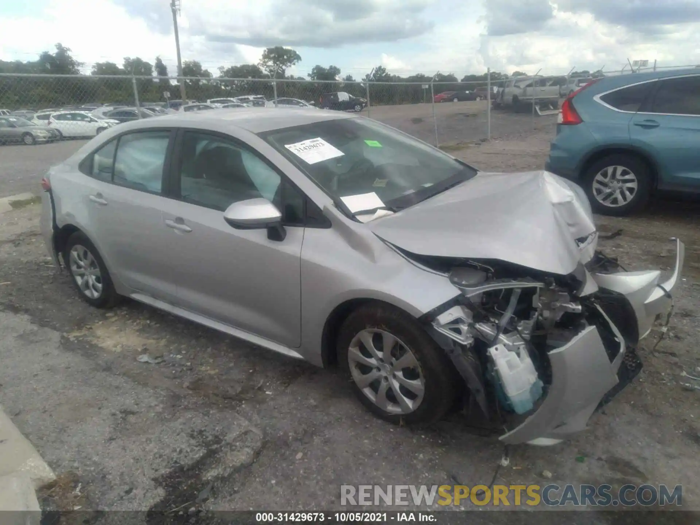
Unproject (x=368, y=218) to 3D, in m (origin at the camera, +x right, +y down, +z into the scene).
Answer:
(0.10, -0.24, 2.95)

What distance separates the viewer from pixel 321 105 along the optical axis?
41.5 feet

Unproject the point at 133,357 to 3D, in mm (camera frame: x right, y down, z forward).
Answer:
(-1551, 682, 3857)

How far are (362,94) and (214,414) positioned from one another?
10.5 meters

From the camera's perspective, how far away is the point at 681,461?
8.68ft

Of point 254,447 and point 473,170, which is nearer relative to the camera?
point 254,447

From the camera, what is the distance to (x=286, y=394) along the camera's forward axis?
3334 millimetres

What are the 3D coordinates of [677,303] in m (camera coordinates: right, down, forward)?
(2.56, 0.32, 4.22)

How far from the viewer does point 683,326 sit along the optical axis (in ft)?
12.7

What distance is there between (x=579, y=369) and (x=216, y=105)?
13.1 meters

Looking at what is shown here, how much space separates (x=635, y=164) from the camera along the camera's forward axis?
20.2 ft

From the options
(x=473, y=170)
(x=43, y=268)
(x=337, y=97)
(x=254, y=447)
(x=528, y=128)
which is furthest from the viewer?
(x=528, y=128)

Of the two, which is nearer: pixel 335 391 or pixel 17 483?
pixel 17 483

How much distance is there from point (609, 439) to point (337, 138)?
239 centimetres

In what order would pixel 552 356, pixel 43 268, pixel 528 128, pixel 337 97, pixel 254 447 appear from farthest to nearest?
pixel 528 128
pixel 337 97
pixel 43 268
pixel 254 447
pixel 552 356

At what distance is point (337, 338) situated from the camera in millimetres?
3008

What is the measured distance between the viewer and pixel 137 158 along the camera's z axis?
3969mm

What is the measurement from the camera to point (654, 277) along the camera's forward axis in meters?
2.99

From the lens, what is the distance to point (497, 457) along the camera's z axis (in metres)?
2.75

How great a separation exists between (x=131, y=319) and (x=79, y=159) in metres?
1.39

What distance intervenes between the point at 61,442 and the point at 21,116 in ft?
55.3

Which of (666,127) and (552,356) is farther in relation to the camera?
(666,127)

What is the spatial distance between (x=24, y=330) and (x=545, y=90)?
18.8 m
